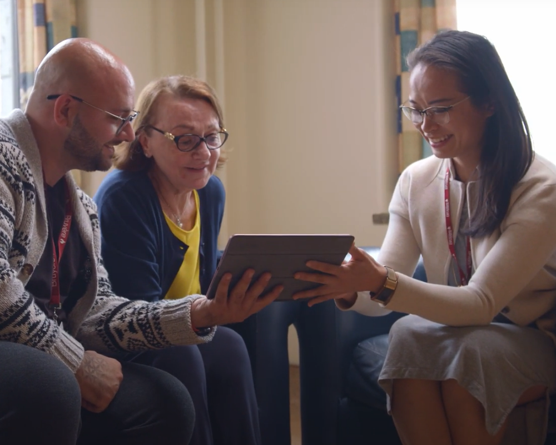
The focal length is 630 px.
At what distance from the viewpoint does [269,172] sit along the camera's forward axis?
11.8 ft

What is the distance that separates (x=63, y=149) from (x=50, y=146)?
0.03 metres

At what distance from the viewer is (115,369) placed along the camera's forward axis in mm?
1402

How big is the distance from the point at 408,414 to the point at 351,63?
7.11 feet

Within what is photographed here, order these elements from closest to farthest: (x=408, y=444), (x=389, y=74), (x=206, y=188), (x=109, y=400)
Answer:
(x=109, y=400), (x=408, y=444), (x=206, y=188), (x=389, y=74)

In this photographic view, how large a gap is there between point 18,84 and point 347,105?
5.31 feet

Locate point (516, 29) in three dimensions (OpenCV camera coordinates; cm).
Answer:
(115, -93, 302)

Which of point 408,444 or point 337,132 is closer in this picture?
point 408,444

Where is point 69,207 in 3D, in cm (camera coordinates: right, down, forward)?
(-51, -4, 154)

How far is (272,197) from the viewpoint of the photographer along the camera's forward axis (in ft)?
11.7

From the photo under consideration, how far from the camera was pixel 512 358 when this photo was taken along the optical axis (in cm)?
151

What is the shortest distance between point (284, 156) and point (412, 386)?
2.13m

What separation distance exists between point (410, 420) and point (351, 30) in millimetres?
2277

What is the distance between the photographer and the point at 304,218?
349 cm

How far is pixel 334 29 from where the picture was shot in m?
3.33

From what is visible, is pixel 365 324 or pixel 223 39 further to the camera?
pixel 223 39

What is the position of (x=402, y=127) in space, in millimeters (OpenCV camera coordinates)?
(614, -469, 3088)

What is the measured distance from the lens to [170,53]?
130 inches

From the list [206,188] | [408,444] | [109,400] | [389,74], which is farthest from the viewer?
[389,74]

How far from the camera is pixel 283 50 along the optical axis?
138 inches

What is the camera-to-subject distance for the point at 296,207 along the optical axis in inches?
138

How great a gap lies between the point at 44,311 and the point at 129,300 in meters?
0.26

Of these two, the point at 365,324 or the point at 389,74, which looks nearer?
the point at 365,324
